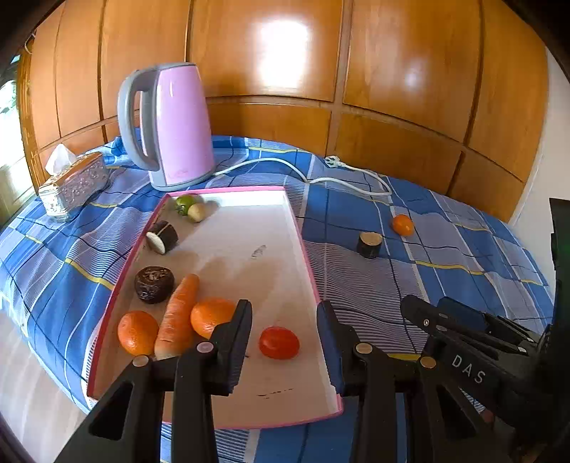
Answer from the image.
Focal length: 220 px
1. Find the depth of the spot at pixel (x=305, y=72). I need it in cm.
approximately 38.5 centimeters
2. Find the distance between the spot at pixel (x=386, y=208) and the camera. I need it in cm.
approximately 37.0 centimeters
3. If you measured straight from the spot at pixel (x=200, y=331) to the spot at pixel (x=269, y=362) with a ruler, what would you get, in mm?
approximately 60 millimeters
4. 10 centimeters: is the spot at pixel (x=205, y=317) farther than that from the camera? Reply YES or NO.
YES
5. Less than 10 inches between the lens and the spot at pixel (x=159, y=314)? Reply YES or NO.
YES
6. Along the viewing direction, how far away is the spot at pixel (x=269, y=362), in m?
approximately 0.158 meters
